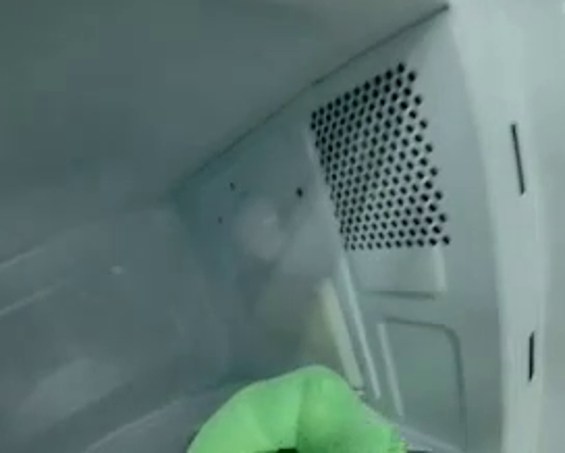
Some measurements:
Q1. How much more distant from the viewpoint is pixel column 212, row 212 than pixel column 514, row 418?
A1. About 5.7 in.

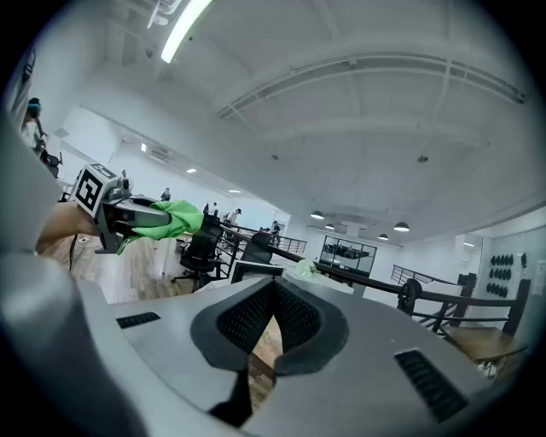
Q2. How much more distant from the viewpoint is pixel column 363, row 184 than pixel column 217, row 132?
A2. About 31.2 in.

